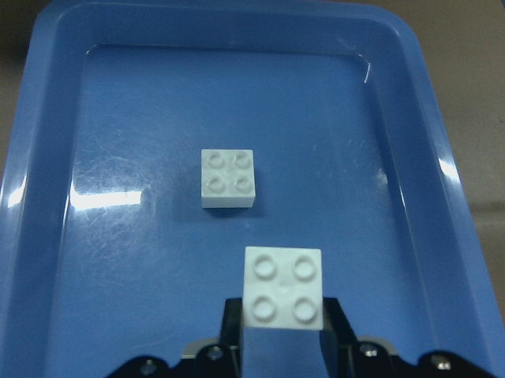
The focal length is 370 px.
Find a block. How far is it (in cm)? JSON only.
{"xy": [282, 279], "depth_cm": 14.8}
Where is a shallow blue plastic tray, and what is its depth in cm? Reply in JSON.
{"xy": [120, 271], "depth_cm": 21.1}
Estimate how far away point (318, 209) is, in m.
0.241
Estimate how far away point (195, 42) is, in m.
0.276
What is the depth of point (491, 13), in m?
0.341
